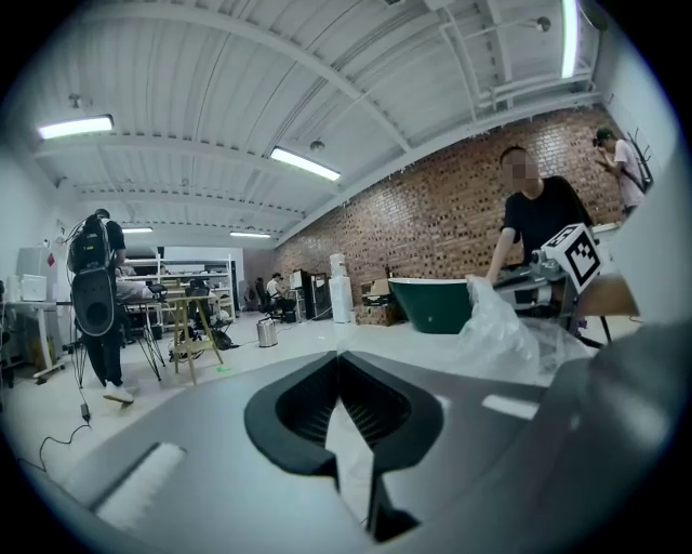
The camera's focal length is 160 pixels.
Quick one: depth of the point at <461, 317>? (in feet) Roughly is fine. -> 5 ft
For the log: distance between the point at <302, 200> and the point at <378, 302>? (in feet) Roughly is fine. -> 10 ft
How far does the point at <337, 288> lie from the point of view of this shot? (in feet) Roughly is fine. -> 10 ft
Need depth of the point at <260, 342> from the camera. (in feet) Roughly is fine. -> 6 ft
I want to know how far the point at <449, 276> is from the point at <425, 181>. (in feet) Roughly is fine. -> 5 ft
